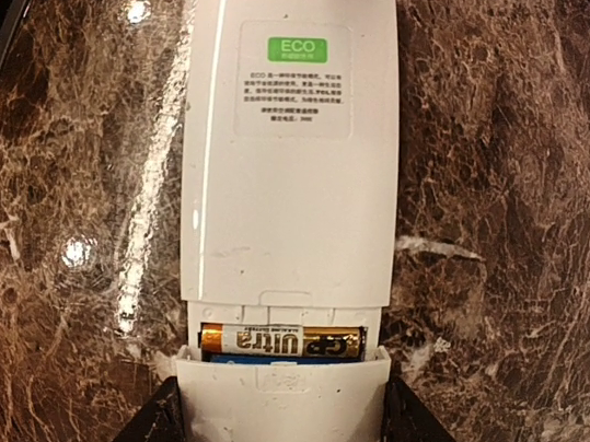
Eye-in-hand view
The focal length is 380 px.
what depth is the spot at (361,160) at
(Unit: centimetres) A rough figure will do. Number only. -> 9
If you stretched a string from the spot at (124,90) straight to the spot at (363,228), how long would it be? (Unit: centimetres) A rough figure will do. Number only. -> 8
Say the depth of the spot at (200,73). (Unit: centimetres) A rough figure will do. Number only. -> 9
